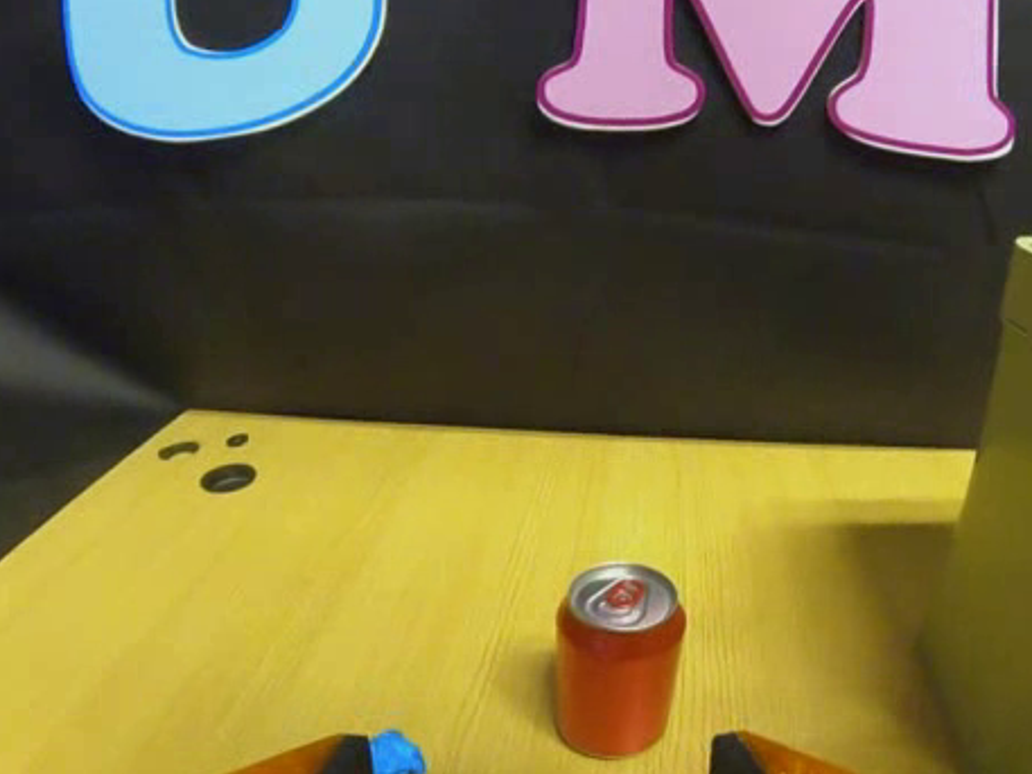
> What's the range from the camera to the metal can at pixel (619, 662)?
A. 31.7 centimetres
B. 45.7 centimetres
A. 31.7 centimetres
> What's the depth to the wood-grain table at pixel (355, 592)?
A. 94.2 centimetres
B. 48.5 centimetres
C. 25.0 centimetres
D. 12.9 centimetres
B. 48.5 centimetres
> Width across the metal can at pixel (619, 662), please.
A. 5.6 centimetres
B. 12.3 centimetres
A. 5.6 centimetres
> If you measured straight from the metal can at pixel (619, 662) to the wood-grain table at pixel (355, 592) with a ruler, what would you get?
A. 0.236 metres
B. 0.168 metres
A. 0.236 metres
